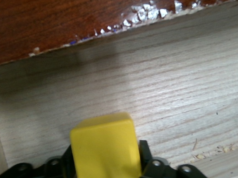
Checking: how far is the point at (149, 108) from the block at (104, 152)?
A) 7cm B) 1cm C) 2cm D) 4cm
A

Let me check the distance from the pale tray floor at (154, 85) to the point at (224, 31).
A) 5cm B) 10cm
B

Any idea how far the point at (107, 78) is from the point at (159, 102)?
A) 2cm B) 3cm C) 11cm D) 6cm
D

